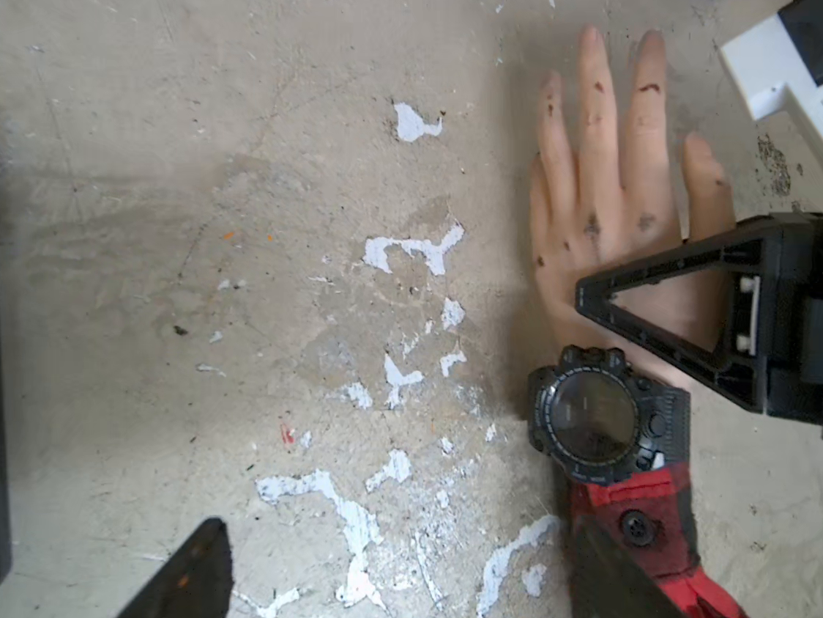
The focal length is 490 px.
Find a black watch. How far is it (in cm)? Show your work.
Location: (609, 425)
Endpoints: (531, 415), (688, 415)
Size in the image = 688 - 531 = 157 px
Actual size ≈ 6.8 cm
Depth = focal length · actual size / size in the image = 490 · 6.8 / 157 = 21.2 cm
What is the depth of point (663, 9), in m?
0.424
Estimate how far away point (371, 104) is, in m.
0.259
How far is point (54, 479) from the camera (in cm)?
16.6
